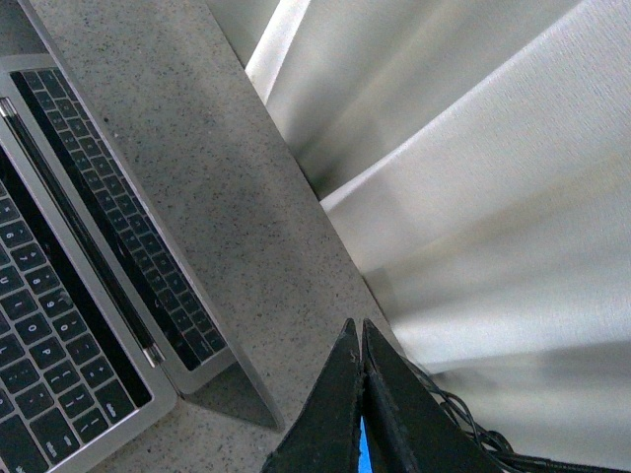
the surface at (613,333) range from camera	24cm
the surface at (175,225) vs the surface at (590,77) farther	the surface at (175,225)
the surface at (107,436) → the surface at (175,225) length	17cm
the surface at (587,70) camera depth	20cm
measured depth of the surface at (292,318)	37cm
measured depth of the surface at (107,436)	26cm
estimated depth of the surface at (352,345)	9cm
